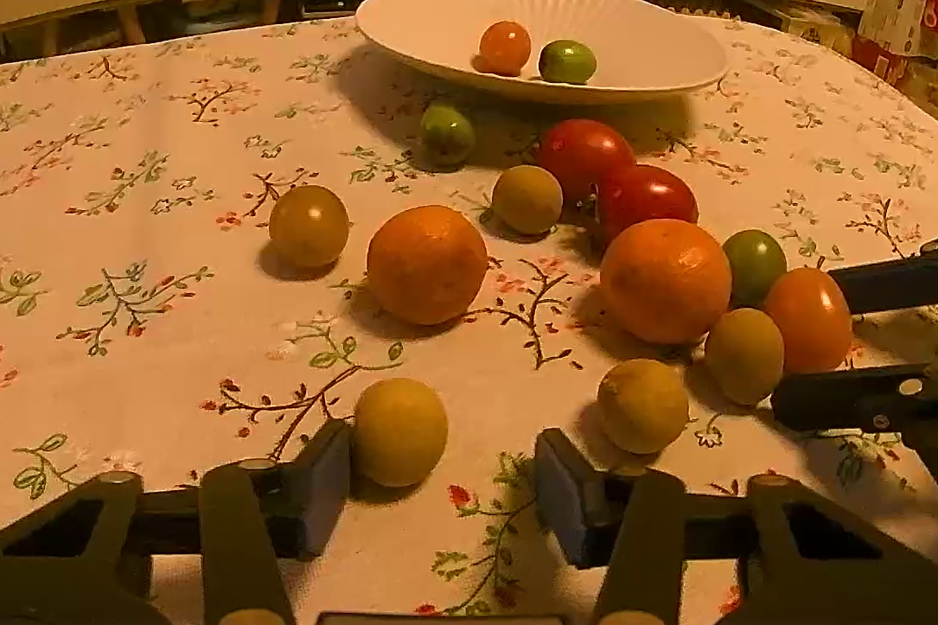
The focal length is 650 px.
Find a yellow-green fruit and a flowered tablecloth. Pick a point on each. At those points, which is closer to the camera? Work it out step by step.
Yellow-green fruit: at (400, 431), depth ~ 14.9 cm
Flowered tablecloth: at (31, 185), depth ~ 25.2 cm
Compare the depths: 14.9 < 25.2
Closer: yellow-green fruit
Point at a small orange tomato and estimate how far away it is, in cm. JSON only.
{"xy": [504, 48], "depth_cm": 34.4}
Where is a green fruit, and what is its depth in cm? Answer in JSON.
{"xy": [567, 61], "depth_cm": 33.5}
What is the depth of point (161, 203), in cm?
24.6
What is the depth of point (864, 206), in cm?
27.7
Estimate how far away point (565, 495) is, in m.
0.11
